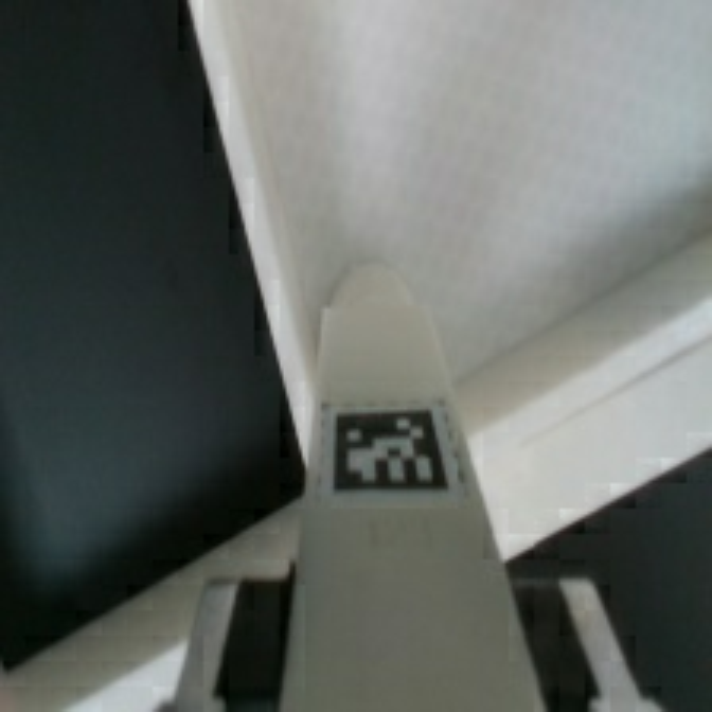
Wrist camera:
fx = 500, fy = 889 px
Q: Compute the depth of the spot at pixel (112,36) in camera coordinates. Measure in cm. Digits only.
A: 15.7
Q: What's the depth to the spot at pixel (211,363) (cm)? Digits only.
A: 17.7
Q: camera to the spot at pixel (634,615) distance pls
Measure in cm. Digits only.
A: 20.2
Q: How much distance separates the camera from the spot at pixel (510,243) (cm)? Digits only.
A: 17.0
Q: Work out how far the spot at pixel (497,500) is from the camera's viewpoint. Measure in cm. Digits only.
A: 15.9
